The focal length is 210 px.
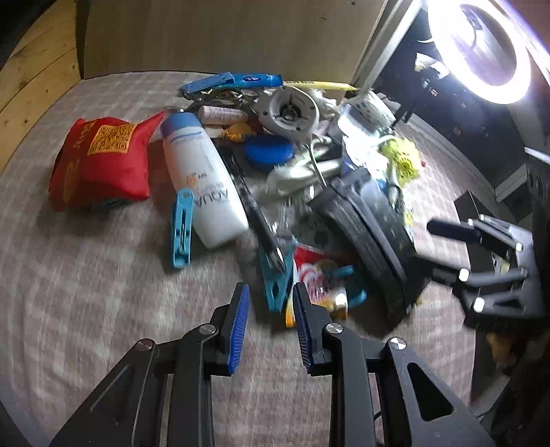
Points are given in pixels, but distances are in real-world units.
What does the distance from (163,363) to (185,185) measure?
0.128 m

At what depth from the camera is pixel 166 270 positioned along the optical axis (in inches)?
5.57

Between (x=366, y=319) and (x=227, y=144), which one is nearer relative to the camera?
(x=366, y=319)

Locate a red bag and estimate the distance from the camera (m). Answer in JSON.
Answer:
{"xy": [100, 162], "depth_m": 0.108}

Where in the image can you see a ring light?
(481, 51)

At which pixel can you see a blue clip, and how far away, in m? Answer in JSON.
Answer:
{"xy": [182, 226], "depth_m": 0.140}

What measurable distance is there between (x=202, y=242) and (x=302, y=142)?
143 millimetres

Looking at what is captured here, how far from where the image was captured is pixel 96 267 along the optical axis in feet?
0.407

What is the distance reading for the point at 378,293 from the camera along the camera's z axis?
17.0 centimetres

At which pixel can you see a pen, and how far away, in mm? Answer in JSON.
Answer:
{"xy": [254, 209], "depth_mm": 164}

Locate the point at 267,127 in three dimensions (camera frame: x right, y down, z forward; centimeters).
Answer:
(-0.4, -10.7, 19.5)

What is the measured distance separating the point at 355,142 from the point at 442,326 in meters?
0.253

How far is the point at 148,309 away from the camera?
0.126 meters

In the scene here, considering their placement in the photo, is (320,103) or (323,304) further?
(320,103)

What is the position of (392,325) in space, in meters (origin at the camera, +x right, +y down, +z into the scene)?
(0.119, 0.090, 0.168)

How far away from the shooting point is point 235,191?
16.4 cm

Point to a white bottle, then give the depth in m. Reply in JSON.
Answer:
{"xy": [203, 179], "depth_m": 0.154}

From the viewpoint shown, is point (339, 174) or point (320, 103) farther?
point (320, 103)

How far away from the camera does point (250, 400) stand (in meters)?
0.116

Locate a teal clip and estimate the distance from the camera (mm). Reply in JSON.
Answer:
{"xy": [275, 285], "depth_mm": 146}

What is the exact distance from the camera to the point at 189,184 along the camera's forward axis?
0.497 ft

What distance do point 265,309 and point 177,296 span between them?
6.5 cm

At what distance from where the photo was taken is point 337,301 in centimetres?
15.2
